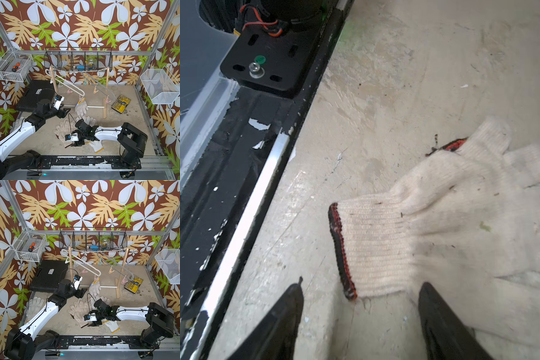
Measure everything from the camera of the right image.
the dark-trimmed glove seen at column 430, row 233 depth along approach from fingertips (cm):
6.0
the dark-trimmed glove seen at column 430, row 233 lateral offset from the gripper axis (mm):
right: 54
